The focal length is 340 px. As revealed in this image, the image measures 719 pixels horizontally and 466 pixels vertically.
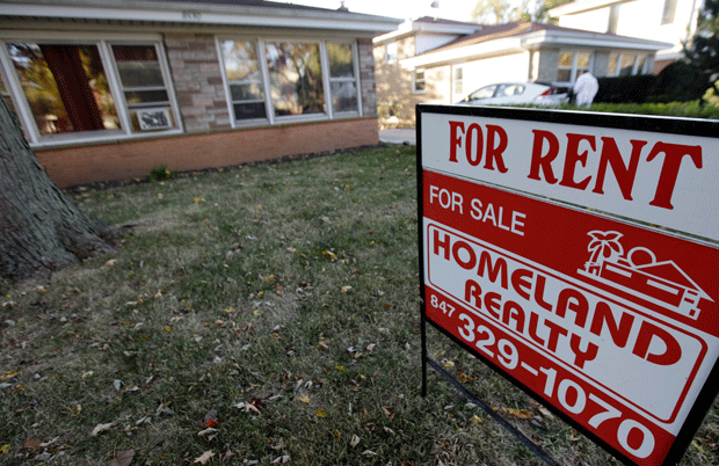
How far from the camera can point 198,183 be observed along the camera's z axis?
311 inches

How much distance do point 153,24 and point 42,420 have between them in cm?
876

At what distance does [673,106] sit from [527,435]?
772cm

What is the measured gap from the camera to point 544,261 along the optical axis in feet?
4.38

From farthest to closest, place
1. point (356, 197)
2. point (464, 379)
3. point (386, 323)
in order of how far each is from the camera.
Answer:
point (356, 197) > point (386, 323) > point (464, 379)

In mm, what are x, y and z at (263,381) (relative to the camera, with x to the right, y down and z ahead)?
(-703, 1095, 2520)

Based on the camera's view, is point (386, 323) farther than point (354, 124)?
No

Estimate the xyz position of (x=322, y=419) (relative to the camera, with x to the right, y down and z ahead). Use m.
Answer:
(-0.24, 1.20, 2.21)

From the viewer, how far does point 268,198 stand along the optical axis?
6.36 m

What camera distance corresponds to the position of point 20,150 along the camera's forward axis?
156 inches

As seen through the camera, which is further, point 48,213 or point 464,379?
point 48,213

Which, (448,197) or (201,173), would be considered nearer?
(448,197)

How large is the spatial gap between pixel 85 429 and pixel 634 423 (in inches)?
117

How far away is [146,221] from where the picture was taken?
5.59 metres

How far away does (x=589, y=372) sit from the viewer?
50.2 inches

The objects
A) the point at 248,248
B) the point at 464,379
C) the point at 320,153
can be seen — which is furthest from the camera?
the point at 320,153

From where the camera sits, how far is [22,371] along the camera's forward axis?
2.69m

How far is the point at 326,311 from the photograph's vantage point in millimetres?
3227

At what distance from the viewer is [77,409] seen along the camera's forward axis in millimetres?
2346

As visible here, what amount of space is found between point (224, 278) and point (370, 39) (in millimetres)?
9599

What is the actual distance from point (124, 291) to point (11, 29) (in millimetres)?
7747

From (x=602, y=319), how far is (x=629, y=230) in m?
0.34

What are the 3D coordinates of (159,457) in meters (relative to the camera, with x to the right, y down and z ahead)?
(-1.19, 1.34, 2.04)
